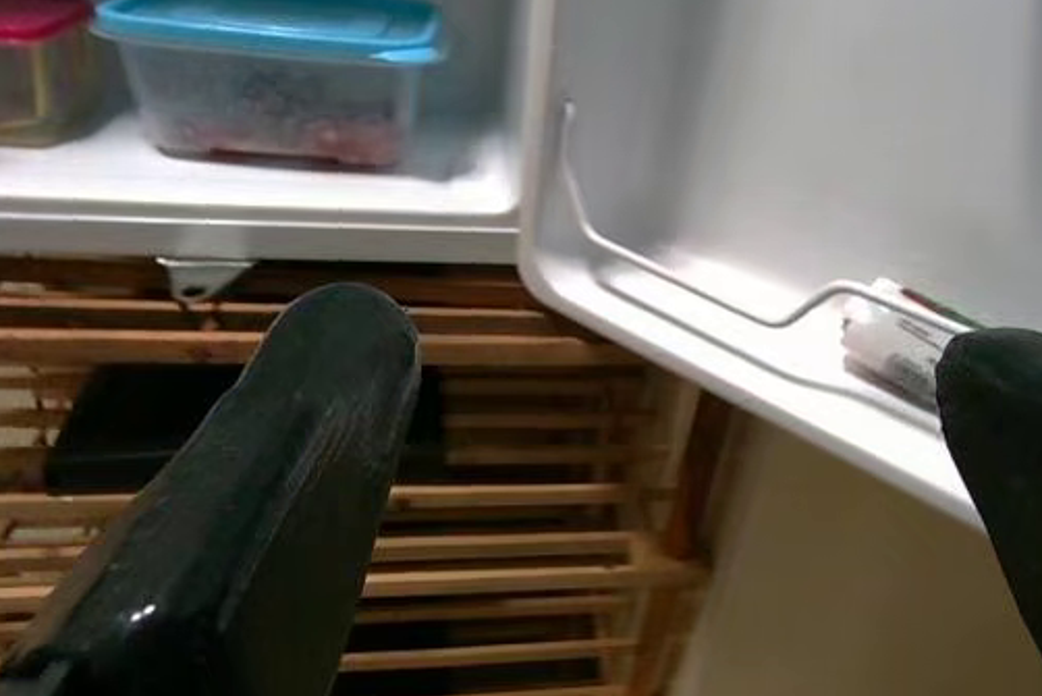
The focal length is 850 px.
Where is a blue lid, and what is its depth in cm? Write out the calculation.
Pixel: (210, 13)
Opposite edges: (106, 3), (441, 34)
Apparent size = √((441 - 106)² + (34 - 3)²) = 336 px
Physical size ≈ 17.9 cm
Depth = focal length × physical size / apparent size = 850 × 17.9 / 336 = 45.3 cm
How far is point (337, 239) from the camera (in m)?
0.46
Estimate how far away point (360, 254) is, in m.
0.46
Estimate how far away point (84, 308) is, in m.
0.42
